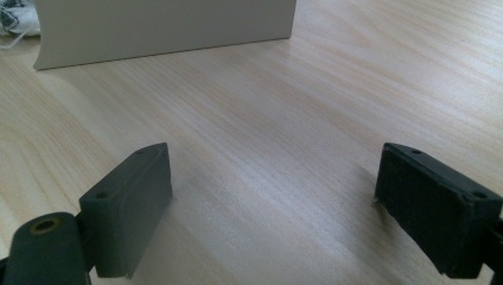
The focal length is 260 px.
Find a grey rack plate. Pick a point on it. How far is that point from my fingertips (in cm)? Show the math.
Where the fingertips would meet: pixel (271, 157), depth ≈ 11.2 cm
Grey rack plate: pixel (160, 26), depth ≈ 13.4 cm
Ahead = object depth - fingertip depth = 13.4 - 11.2 = 2.2 cm
Right of the fingertips ≈ -5.6 cm
Down from the fingertips ≈ -6.7 cm
Straight-line distance = √(ahead² + right² + down²) = √(2.2² + (-5.6)² + (-6.7)²) = 9.0 cm
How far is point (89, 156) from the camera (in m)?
0.116
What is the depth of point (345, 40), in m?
0.155
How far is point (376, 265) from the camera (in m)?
0.095
